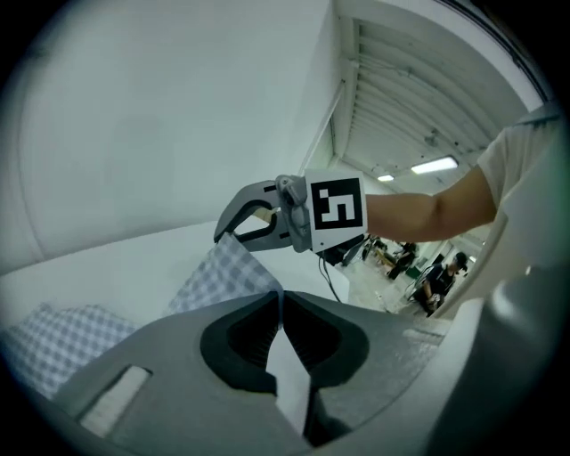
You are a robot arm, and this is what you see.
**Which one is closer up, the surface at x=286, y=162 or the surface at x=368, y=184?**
surface at x=286, y=162

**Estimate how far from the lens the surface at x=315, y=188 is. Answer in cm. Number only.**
13.9

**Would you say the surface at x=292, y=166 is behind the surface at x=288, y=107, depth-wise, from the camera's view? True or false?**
True.

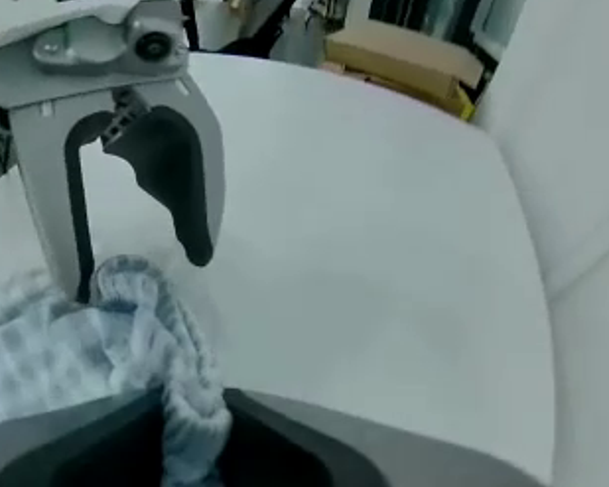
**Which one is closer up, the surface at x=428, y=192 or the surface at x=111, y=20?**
surface at x=111, y=20

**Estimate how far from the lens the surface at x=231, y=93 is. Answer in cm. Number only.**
40.5

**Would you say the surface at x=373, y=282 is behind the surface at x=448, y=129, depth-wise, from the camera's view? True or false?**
False.

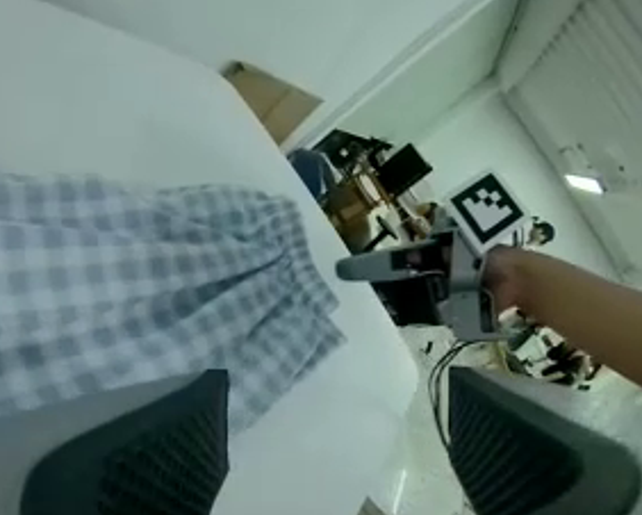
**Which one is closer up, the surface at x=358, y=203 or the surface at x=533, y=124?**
surface at x=358, y=203

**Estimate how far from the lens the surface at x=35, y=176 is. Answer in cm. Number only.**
20.2

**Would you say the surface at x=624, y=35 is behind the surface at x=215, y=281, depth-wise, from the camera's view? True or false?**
True.

